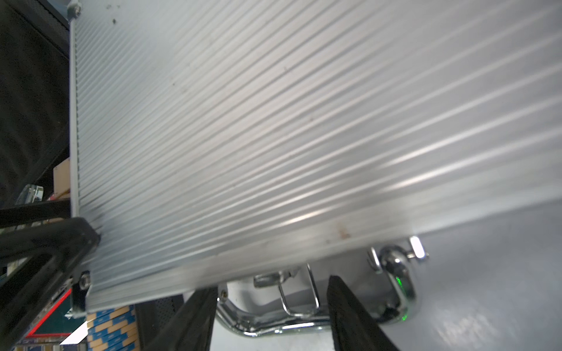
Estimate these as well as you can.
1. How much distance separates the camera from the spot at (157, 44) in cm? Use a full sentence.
Looking through the camera, the spot at (157, 44) is about 9.9 centimetres away.
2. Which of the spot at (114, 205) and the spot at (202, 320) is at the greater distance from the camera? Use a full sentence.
Of the two, the spot at (114, 205) and the spot at (202, 320), the farther is the spot at (114, 205).
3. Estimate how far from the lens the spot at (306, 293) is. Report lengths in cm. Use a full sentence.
From the lens, the spot at (306, 293) is about 10.8 centimetres away.
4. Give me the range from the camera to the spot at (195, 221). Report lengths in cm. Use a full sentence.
The depth of the spot at (195, 221) is 7.4 centimetres.
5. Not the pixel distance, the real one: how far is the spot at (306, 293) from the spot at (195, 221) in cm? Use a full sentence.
Taking depth into account, the spot at (306, 293) and the spot at (195, 221) are 7.3 centimetres apart.
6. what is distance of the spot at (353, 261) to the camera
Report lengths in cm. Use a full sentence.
The distance between the lens and the spot at (353, 261) is 10.0 centimetres.
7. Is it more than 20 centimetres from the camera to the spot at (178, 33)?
nope
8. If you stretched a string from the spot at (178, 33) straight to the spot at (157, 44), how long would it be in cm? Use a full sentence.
Taking depth into account, the spot at (178, 33) and the spot at (157, 44) are 1.5 centimetres apart.
